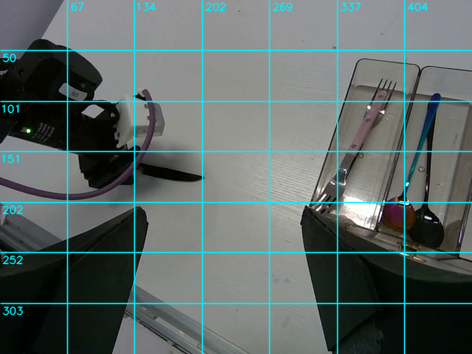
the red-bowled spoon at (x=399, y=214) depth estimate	0.35 m
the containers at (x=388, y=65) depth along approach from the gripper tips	0.29 m
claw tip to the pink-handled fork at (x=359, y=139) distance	0.30 m
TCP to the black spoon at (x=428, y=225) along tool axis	0.10 m
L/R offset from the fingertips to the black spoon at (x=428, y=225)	right 0.24 m
